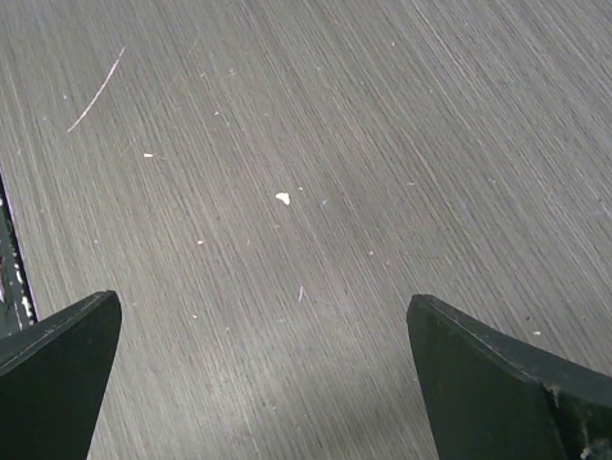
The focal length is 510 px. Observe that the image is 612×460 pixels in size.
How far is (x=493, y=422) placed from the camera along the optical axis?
0.096 meters

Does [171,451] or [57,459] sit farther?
[171,451]

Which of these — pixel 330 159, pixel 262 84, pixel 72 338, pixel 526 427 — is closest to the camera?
pixel 526 427

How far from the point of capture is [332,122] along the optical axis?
345 millimetres

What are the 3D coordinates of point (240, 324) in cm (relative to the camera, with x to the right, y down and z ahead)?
(-4.2, 6.0, 31.6)

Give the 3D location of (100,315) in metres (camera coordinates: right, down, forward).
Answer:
(-0.056, 0.023, 0.133)

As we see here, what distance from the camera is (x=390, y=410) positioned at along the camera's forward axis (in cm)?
29.1

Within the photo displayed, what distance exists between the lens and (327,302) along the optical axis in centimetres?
31.2

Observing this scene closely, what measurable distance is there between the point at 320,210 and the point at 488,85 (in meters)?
0.136

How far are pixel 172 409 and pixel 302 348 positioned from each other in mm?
90

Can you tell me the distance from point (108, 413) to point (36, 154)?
0.202 m

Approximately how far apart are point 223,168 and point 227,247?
2.21 inches

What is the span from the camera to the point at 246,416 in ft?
0.983

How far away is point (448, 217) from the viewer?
0.317 metres

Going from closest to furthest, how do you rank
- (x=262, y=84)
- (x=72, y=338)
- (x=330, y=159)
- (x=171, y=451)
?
(x=72, y=338) < (x=171, y=451) < (x=330, y=159) < (x=262, y=84)

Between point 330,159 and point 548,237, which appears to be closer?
point 548,237

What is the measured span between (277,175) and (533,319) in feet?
0.584

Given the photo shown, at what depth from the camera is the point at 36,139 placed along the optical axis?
37.6 centimetres

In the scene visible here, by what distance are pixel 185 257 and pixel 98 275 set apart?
6.4cm

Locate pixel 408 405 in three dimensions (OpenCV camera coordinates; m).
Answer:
(0.059, 0.100, 0.290)

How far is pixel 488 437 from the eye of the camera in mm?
99

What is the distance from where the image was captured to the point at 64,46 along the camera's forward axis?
1.301ft
